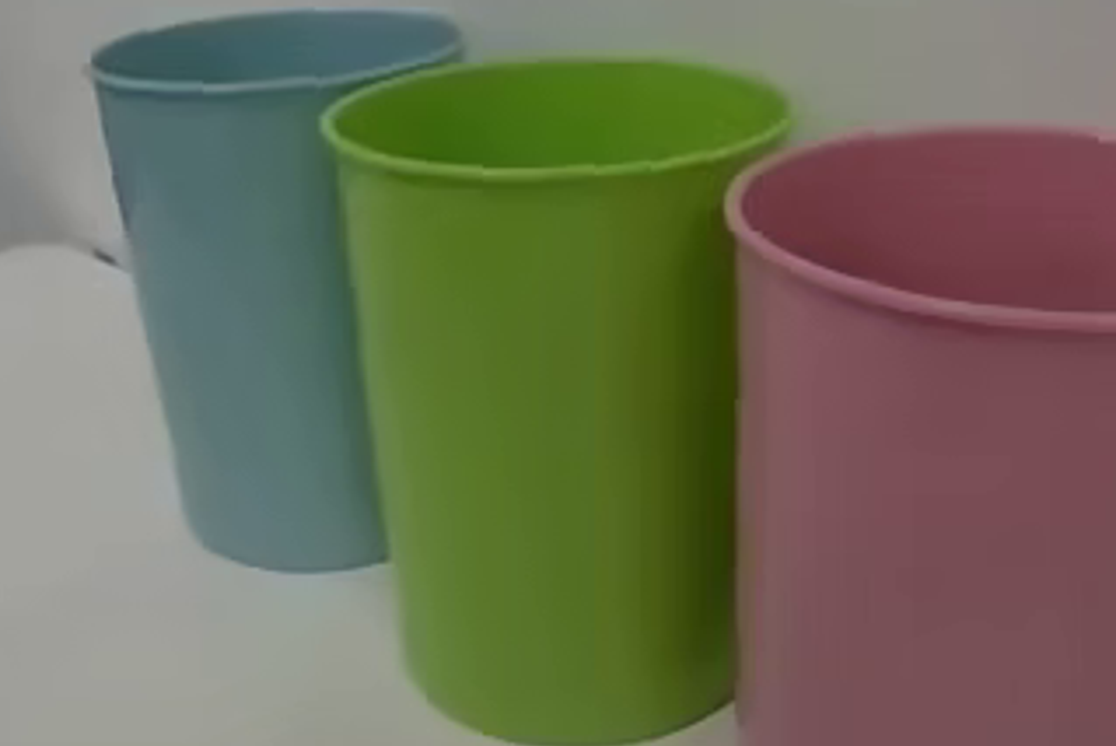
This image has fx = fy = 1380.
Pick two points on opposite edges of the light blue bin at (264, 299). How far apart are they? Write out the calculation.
True span: about 26.1 cm
Edge pixels: (278, 12), (278, 572)
Apparent span = 572 - 12 = 560 px
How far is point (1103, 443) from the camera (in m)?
0.310
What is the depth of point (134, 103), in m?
0.528
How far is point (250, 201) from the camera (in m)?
0.533
